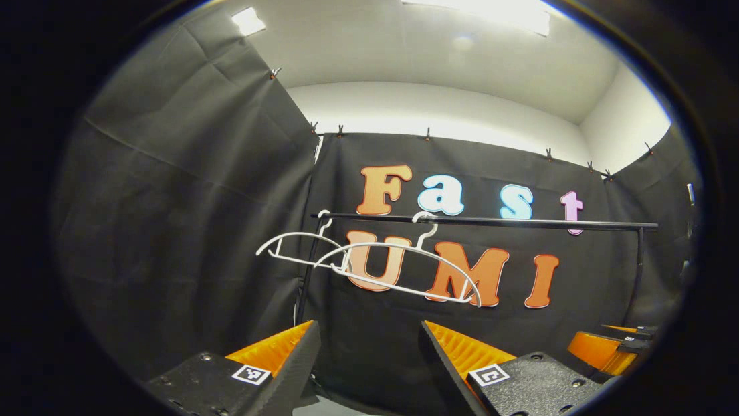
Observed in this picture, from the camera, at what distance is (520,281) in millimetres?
700

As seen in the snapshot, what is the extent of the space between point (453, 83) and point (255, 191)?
209.1cm

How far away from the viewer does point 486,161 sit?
99.7 centimetres

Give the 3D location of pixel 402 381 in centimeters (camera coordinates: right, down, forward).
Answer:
(15.3, 93.6, 68.7)

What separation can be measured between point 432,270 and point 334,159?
3.016ft

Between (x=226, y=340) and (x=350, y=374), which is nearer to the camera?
(x=226, y=340)

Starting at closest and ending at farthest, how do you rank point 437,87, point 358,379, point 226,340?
point 226,340 < point 358,379 < point 437,87

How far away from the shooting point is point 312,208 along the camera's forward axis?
118.9 centimetres

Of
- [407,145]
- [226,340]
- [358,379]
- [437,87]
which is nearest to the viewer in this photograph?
[226,340]

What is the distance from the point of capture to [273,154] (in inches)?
36.35

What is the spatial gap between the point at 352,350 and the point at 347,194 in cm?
94.0

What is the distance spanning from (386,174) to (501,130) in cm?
126.9

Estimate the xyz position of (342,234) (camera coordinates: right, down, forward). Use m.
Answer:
(-0.144, 0.156, 1.104)

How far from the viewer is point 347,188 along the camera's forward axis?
1.183 metres

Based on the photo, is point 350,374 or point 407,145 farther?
point 407,145

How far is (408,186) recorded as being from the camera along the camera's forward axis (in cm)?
109.1

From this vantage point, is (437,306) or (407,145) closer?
(437,306)

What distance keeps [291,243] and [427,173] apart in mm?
833

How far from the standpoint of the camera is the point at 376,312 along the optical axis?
34.55 inches

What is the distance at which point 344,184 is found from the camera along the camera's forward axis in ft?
3.919

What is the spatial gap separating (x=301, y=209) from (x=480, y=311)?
1.098 m

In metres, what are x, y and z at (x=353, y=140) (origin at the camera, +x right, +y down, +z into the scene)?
(-0.104, -0.491, 1.309)

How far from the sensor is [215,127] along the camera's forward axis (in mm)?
546
